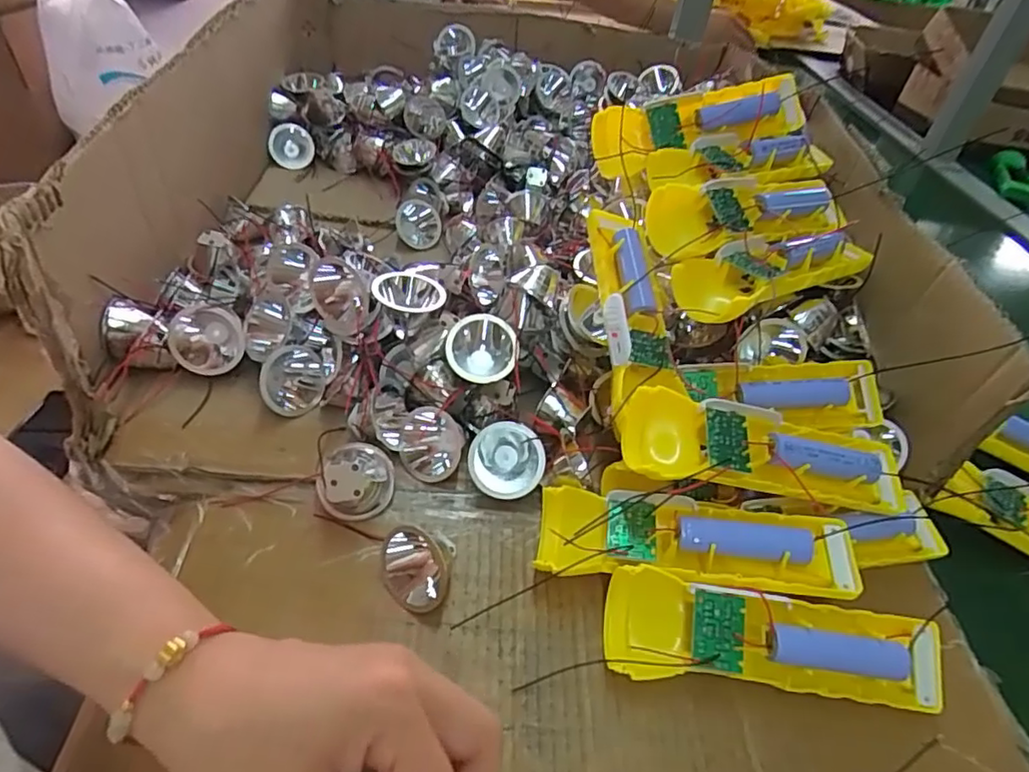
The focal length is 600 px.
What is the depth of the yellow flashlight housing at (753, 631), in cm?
29.2
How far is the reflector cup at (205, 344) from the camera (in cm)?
39.1
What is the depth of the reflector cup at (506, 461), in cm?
35.6
